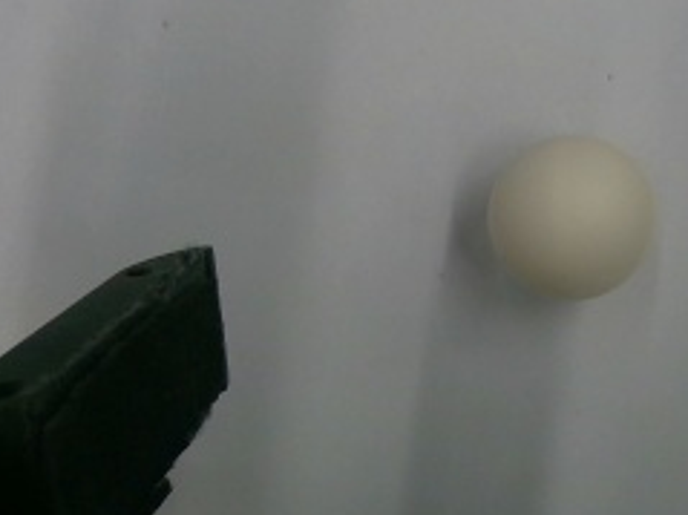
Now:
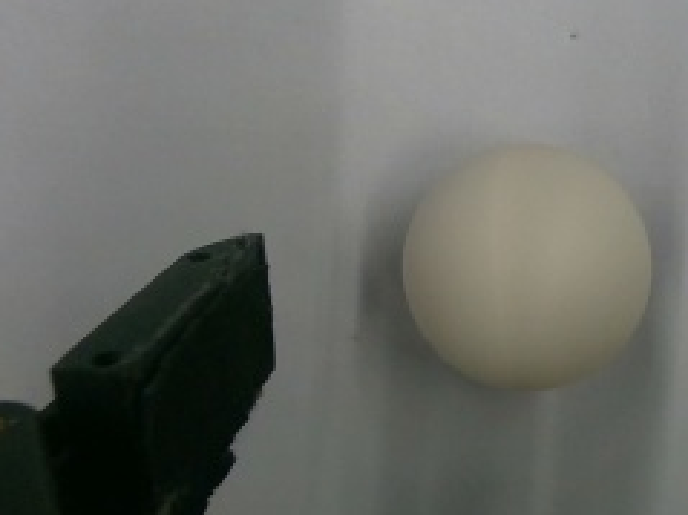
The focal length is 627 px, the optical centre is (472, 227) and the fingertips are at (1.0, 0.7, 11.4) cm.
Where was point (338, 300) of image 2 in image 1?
[430, 247]
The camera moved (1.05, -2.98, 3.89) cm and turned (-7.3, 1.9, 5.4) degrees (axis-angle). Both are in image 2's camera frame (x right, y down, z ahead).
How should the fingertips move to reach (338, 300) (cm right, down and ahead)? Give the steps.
In image 1: (430, 247)
Lens distortion: small
With the camera's turn undone = (430, 247) rotated by (7.3, -1.9, -5.4) degrees = (407, 172)
Disparity in y = 172 - 300 = -128 px
Pixels from centre = 172 - 227 = -55 px
Depth = (focal length × move down - pixels from centre × move ahead) / disparity = (627 × (-2.98) - (-55) × 3.89) / (-128) = (-1868.46 - (-213.95)) / (-128) = -1654.51 / (-128) = 12.9 cm
Right of the camera = (x - centre x) × depth / focal length = (338 - 472) × 12.9 / 627 = -2.8 cm
Down from the camera = (y - centre y) × depth / focal length = (300 - 227) × 12.9 / 627 = 1.5 cm
Offset = (right, down, depth) - fingertips = (-2.8, 1.5, 12.9) - (1.0, 0.7, 11.4) = (-3.8, 0.8, 1.5) cm
Between the fingers? maybe
